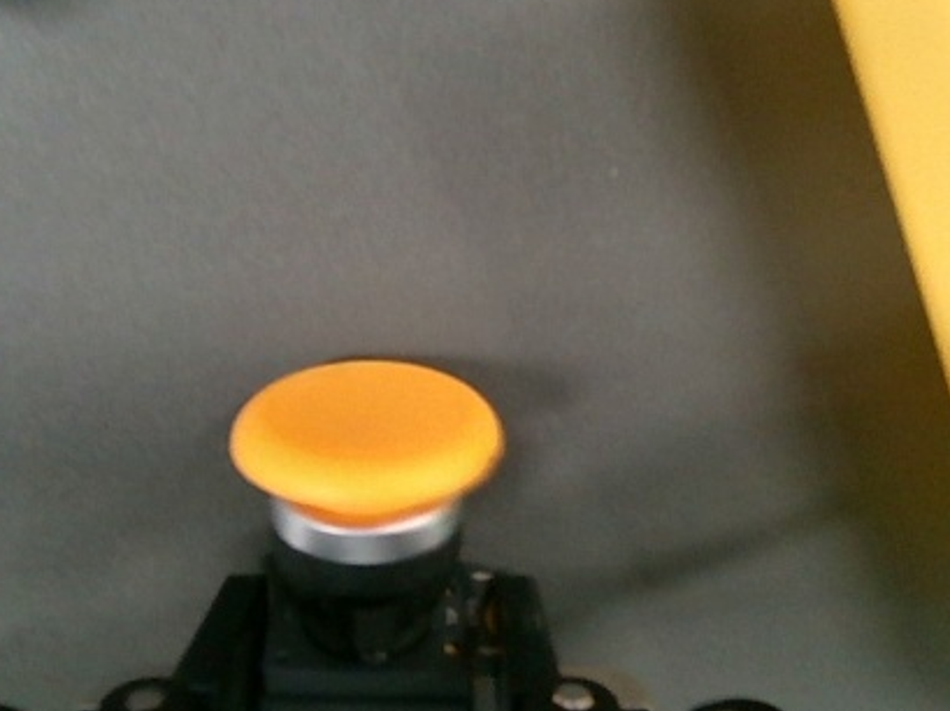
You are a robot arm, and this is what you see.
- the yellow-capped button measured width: 4 cm
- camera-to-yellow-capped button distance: 13 cm
